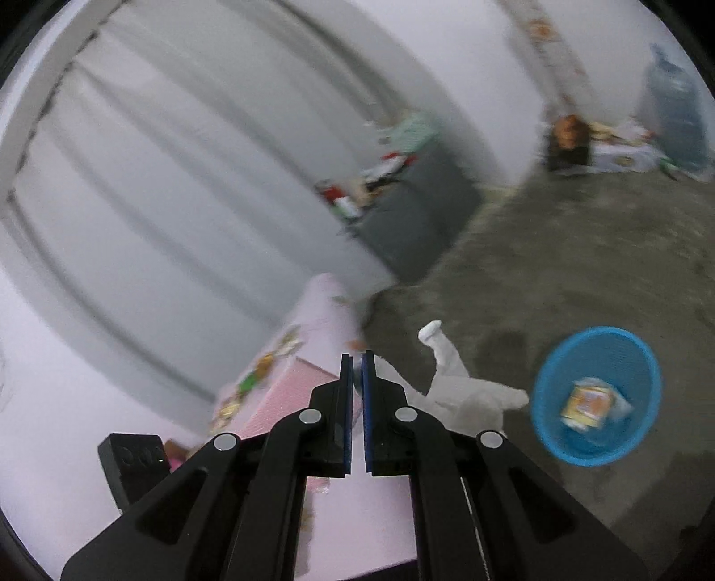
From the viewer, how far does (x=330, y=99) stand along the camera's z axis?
3.548 feet

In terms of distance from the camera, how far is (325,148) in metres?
1.17

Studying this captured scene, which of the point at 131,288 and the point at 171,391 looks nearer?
the point at 131,288

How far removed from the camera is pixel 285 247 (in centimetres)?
118.9

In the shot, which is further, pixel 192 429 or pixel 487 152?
pixel 192 429

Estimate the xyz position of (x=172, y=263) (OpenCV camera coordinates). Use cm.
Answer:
(-85.2, -15.4, 108.7)

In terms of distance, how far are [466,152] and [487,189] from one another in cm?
23.4

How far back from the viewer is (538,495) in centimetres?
4.2

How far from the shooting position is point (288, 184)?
107.8cm

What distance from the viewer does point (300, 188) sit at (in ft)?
3.60

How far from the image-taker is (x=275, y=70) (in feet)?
3.03

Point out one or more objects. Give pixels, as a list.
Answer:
- blue basket [595, 396]

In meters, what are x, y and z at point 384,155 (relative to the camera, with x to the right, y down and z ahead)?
(0.152, -0.685, 1.221)

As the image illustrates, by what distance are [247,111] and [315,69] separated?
39.5 centimetres

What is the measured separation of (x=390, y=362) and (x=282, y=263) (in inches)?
25.15

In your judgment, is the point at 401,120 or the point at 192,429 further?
the point at 192,429

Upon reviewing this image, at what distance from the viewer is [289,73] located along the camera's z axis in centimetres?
95.3

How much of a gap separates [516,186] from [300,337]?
3.907 feet
